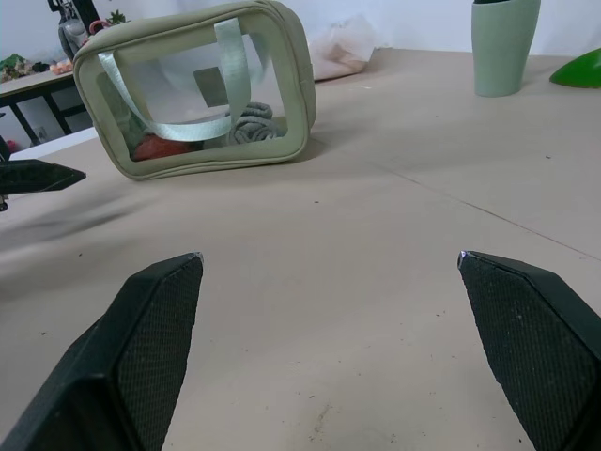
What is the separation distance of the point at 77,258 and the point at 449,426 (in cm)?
31.5

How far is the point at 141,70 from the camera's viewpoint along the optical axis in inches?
15.79

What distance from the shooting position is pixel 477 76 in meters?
0.466

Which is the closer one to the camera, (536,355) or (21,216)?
(536,355)

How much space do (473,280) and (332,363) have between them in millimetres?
108

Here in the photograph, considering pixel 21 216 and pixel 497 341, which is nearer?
pixel 497 341

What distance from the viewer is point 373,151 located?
38.9cm

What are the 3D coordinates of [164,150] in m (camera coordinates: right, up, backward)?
(-0.158, 0.093, -0.439)

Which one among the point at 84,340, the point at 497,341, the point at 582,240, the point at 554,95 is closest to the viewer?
the point at 84,340

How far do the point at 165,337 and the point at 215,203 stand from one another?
0.298 m

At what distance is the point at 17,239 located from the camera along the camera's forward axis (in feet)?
1.255

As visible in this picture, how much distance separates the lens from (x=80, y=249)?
13.22 inches

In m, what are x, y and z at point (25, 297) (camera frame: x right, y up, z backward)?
(-0.214, -0.054, -0.288)

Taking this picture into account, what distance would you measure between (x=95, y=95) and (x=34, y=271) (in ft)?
0.668

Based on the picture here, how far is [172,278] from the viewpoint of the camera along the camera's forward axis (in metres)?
0.081

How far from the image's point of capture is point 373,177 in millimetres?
343

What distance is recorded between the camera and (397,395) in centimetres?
16.3

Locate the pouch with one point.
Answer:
(192, 95)
